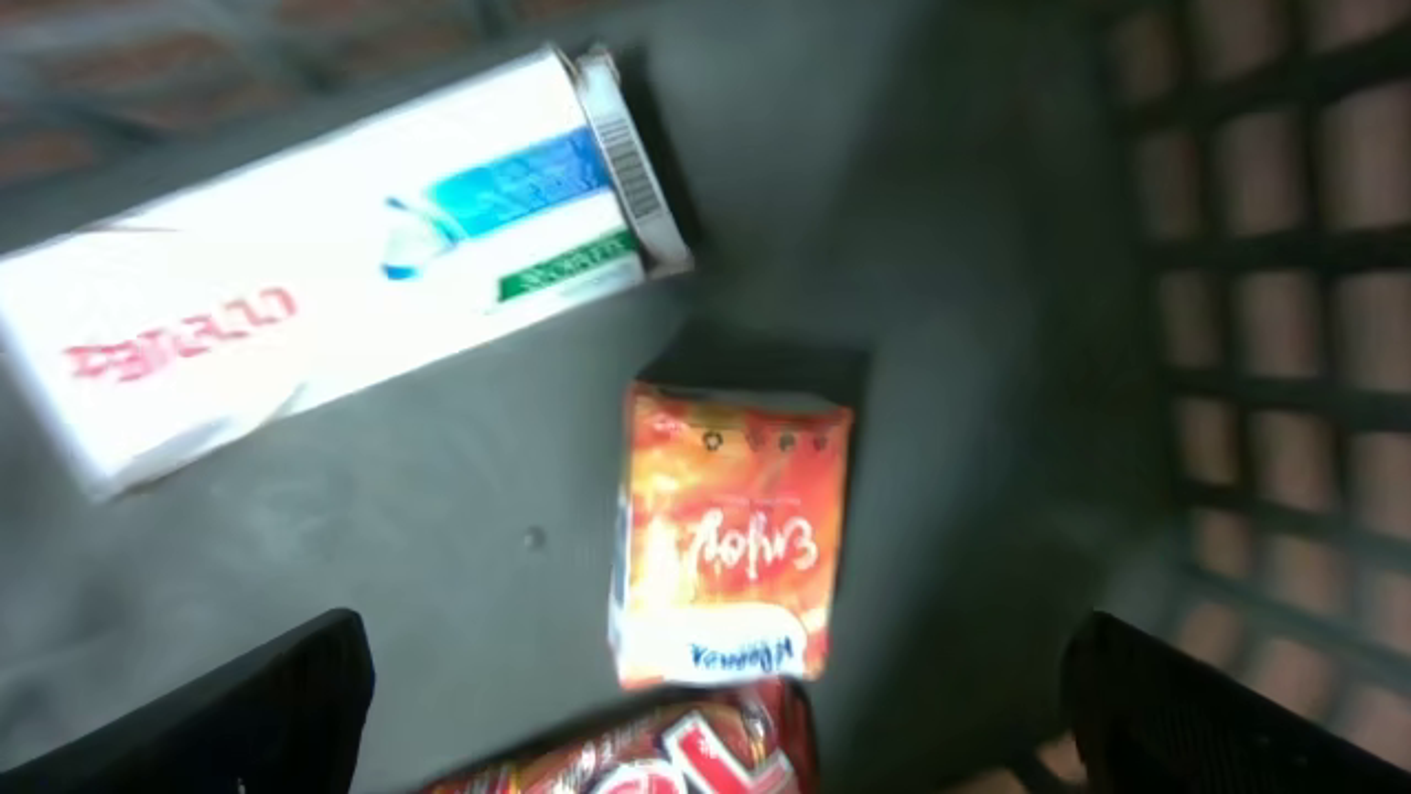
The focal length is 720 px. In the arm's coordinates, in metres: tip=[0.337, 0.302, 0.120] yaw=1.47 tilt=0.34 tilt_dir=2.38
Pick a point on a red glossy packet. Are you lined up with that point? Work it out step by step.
Red glossy packet: at (640, 759)
Spot straight below the gripper: (639, 485)
Gap right in the picture ≈ 0.000 m
Gap up in the picture ≈ -0.081 m
Picture right, in the arm's axes = (cos(yaw), sin(yaw)) = (cos(1.47), sin(1.47)) = (0.101, 0.995)
Picture up, in the arm's axes = (-sin(yaw), cos(yaw)) = (-0.995, 0.101)
Move = gap right × picture right + gap up × picture up = 0.000 × (0.101, 0.995) + (-0.081) × (-0.995, 0.101) = (0.081, -0.008) m
Goal = tip + move = (0.337, 0.302) + (0.081, -0.008) = (0.418, 0.294) m
Distance to move = √(0.081² + (-0.008)²) = 0.081 m
Lined up (within 0.02 m)? 0.081 ≥ 0.02, so no
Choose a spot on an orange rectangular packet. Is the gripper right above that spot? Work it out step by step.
Orange rectangular packet: at (733, 530)
Spot straight below the gripper: (639, 485)
Gap right in the picture ≈ 0.021 m
Gap up in the picture ≈ -0.012 m
Picture right, in the arm's axes = (cos(yaw), sin(yaw)) = (cos(1.47), sin(1.47)) = (0.101, 0.995)
Picture up, in the arm's axes = (-sin(yaw), cos(yaw)) = (-0.995, 0.101)
Move = gap right × picture right + gap up × picture up = 0.021 × (0.101, 0.995) + (-0.012) × (-0.995, 0.101) = (0.014, 0.020) m
Goal = tip + move = (0.337, 0.302) + (0.014, 0.020) = (0.351, 0.322) m
Distance to move = √(0.014² + 0.020²) = 0.024 m
Lined up (within 0.02 m)? 0.024 ≥ 0.02, so no
